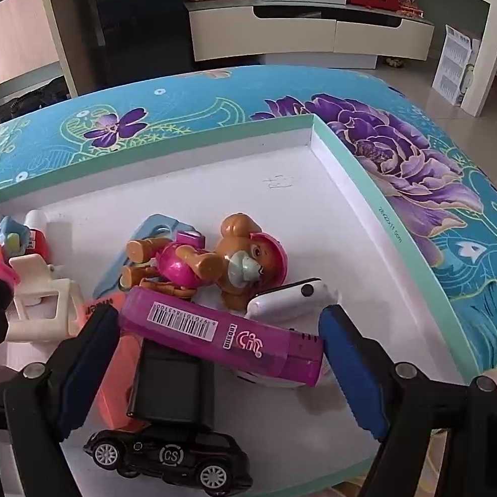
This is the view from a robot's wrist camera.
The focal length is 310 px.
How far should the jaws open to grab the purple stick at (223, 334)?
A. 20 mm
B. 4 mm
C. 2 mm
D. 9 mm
A. 20 mm
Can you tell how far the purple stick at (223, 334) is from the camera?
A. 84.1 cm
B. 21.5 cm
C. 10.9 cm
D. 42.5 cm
C. 10.9 cm
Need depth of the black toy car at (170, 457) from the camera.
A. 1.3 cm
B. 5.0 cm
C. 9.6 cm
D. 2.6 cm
C. 9.6 cm
